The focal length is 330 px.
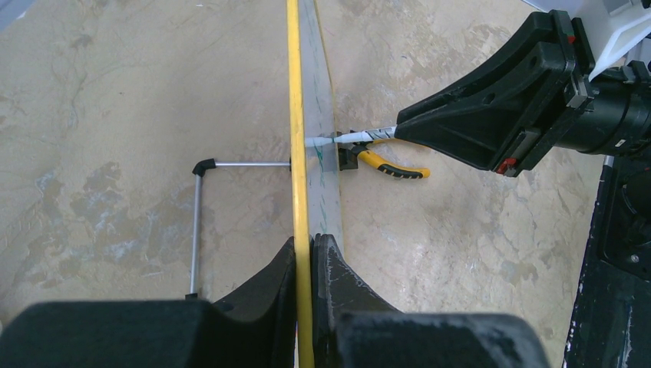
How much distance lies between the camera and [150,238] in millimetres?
317

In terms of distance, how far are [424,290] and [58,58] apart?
1.524 ft

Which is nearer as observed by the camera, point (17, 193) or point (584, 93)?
point (584, 93)

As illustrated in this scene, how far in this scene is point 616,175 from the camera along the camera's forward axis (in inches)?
16.95

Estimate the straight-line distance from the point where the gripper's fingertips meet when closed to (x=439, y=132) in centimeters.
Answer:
15.8

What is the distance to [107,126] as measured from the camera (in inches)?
13.37

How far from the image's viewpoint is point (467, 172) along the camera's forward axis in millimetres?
398

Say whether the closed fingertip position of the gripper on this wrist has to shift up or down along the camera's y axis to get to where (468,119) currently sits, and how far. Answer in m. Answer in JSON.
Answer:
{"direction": "up", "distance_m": 0.073}

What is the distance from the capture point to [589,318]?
1.215 ft

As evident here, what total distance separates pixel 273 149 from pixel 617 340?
43.9 cm

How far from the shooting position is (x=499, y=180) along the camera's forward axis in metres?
0.403

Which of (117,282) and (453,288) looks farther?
(453,288)

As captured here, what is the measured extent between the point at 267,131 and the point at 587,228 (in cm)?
40.9

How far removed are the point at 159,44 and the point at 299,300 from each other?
0.382 m

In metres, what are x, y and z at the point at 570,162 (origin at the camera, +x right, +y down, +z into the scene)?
(0.316, -0.032, 0.429)

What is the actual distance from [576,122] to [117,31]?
45.4 centimetres

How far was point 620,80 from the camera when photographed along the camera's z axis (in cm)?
21.0

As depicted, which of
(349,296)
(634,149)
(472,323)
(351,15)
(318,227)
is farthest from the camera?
(351,15)

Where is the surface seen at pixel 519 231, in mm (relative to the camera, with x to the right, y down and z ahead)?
(224, 53, 388)

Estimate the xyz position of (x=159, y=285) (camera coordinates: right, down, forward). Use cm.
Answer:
(-16.1, 9.3, 30.7)

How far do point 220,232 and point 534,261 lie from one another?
35.4cm

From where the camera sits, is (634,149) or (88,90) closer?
(634,149)

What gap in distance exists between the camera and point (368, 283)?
0.341 meters

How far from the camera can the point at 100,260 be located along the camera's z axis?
0.304 metres

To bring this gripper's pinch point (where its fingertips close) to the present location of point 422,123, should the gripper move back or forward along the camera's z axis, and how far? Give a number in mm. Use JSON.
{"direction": "forward", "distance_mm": 110}

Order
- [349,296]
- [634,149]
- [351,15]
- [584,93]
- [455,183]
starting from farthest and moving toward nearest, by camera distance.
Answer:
[351,15]
[455,183]
[634,149]
[584,93]
[349,296]

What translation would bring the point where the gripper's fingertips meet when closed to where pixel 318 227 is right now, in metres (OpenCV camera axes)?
(0.002, -0.005, 0.006)
